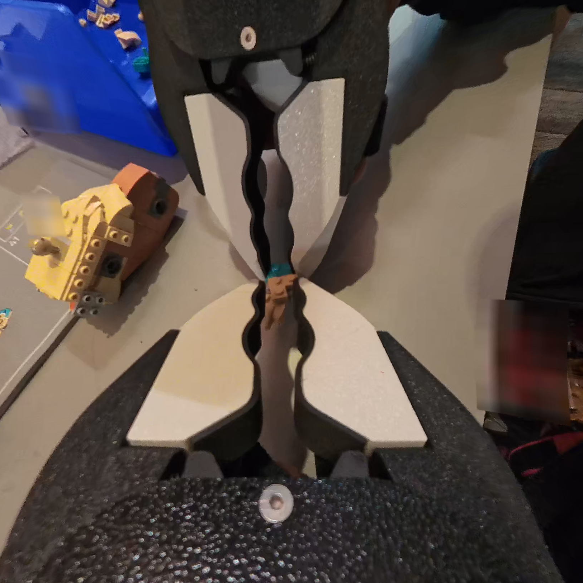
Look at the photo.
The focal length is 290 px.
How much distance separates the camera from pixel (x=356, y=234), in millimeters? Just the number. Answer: 198
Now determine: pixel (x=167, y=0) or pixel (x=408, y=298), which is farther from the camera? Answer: pixel (x=408, y=298)
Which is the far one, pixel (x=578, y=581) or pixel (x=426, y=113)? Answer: pixel (x=426, y=113)
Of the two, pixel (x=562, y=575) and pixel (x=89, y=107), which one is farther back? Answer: pixel (x=89, y=107)
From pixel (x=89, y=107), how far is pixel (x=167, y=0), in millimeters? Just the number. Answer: 172
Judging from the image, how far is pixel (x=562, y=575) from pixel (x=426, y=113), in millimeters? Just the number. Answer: 307
